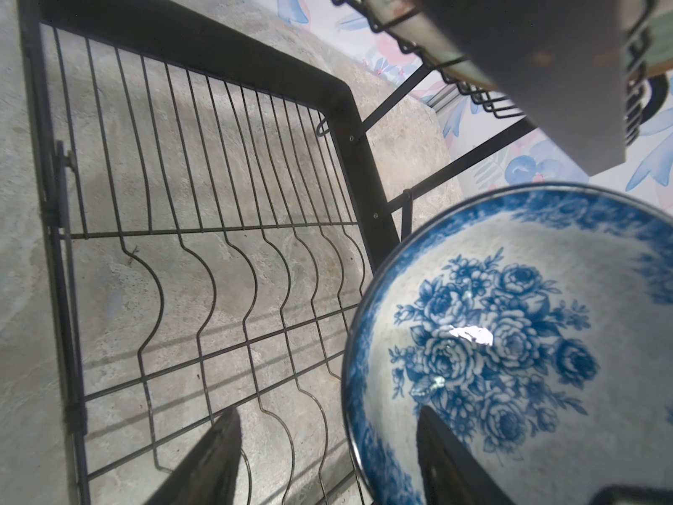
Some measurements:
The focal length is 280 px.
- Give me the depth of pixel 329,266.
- 33.1 cm
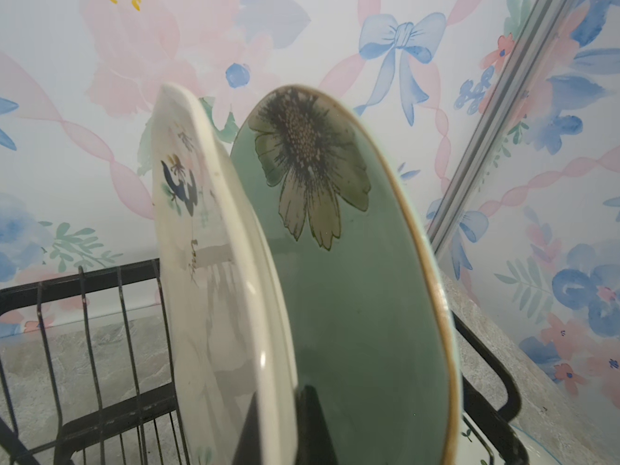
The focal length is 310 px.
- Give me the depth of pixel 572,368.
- 57.1 cm
